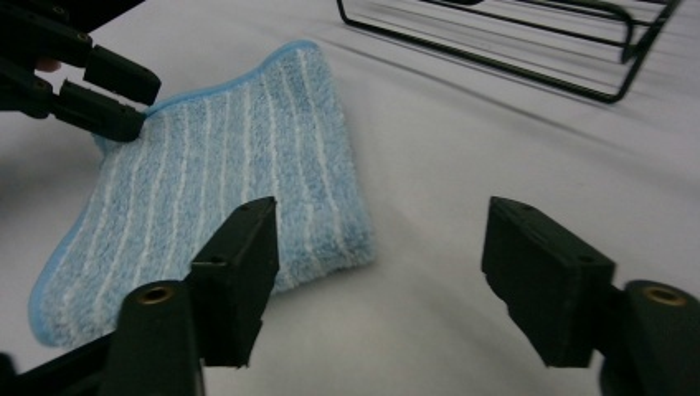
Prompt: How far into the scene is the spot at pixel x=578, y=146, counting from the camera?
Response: 17.3 cm

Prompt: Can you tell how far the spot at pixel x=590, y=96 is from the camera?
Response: 18.7 cm

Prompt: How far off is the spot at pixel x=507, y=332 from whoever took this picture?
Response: 13.4 cm

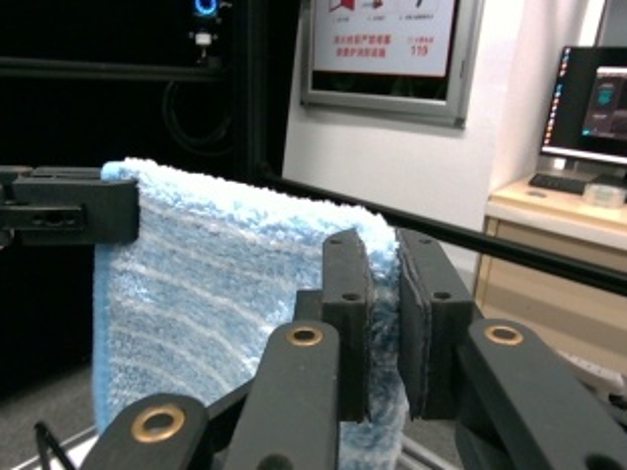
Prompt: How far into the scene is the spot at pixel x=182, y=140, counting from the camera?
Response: 140.4 cm

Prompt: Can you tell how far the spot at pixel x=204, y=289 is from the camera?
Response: 16.7 cm

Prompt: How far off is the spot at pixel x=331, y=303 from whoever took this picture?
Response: 7.6 cm

